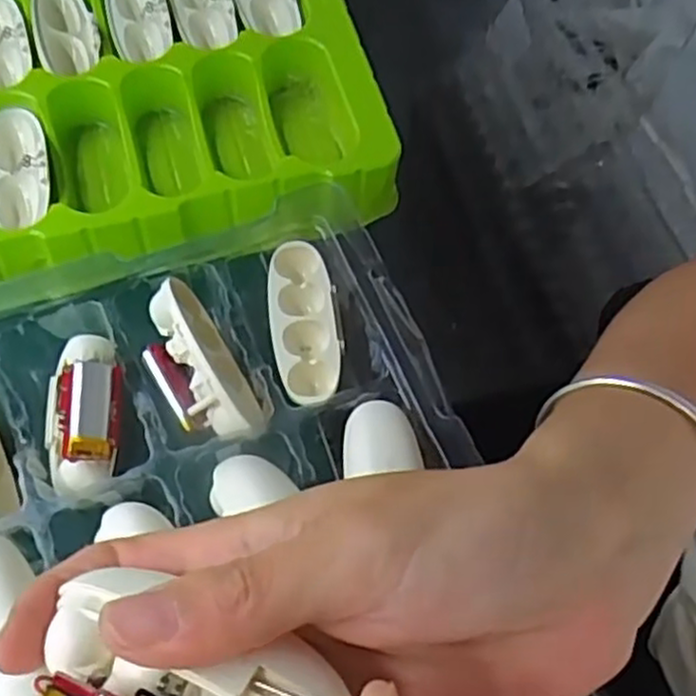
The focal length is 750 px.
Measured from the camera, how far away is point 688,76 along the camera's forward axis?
76.7cm

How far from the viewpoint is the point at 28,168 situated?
0.304 metres

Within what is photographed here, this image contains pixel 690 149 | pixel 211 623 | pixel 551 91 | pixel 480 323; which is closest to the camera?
pixel 211 623

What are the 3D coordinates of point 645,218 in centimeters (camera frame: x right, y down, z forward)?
(32.4, -13.9, 86.5)

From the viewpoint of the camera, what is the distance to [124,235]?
11.44 inches

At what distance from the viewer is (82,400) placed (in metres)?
0.251

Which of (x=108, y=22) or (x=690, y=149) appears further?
(x=690, y=149)

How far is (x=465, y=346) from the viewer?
1.110m

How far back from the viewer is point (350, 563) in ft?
0.452

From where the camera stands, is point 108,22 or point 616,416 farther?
point 108,22

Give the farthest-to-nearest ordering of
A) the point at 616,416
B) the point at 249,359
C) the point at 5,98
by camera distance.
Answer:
the point at 5,98
the point at 249,359
the point at 616,416

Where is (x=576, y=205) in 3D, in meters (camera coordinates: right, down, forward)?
(0.269, -0.166, 0.928)

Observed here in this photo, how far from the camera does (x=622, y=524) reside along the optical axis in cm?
17.1

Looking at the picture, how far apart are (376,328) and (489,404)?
31.2cm

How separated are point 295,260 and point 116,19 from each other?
158 mm

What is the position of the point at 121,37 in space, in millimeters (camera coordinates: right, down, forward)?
(-107, -144, 355)

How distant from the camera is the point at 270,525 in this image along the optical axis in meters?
0.160

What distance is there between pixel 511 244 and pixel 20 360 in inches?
34.93

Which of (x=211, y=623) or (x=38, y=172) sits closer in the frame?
(x=211, y=623)

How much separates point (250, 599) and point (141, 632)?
20 mm

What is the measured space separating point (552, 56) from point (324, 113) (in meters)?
0.787

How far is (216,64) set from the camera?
33.7cm

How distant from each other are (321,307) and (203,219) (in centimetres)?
6.3
